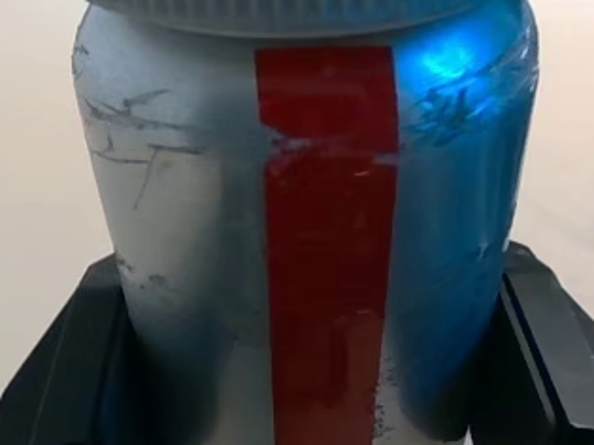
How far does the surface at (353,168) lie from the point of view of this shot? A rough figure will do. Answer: 7 centimeters
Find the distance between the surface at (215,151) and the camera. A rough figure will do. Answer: 7 centimeters
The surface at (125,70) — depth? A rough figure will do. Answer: 7 centimeters
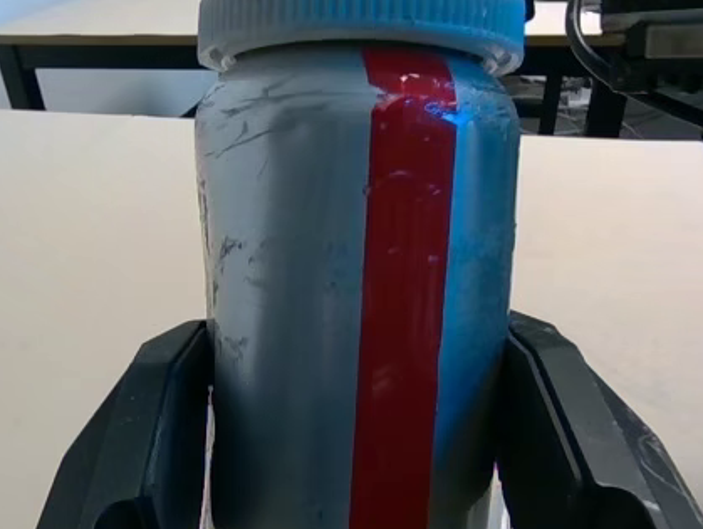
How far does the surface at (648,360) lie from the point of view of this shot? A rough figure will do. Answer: 39 centimeters
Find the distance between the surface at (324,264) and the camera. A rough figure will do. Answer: 9 centimeters
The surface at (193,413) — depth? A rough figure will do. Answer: 10 centimeters
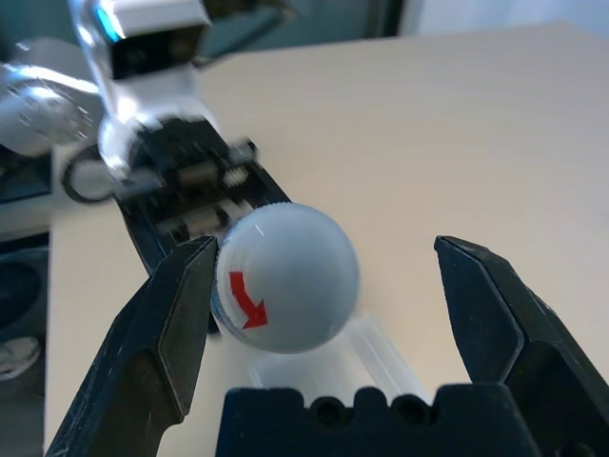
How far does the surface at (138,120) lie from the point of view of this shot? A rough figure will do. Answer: 22 centimeters
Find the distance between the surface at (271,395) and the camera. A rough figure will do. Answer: 6 centimeters
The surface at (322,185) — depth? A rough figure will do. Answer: 47 centimeters
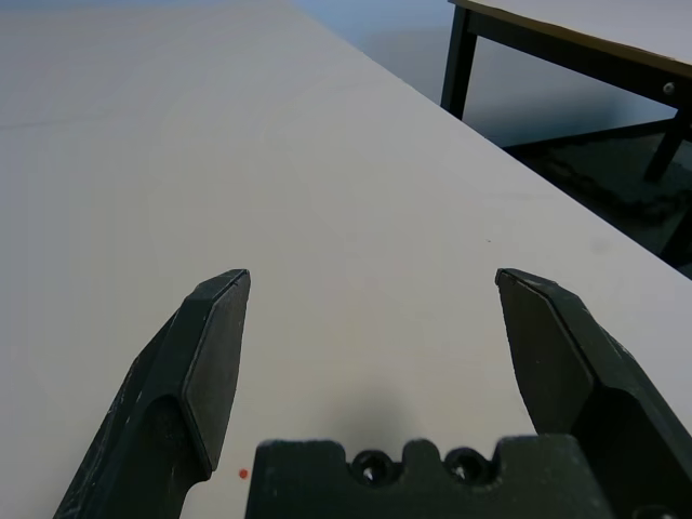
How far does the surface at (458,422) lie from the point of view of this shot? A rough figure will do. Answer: 16 centimeters
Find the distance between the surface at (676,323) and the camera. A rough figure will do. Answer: 19 centimeters
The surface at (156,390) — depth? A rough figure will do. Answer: 8 centimeters
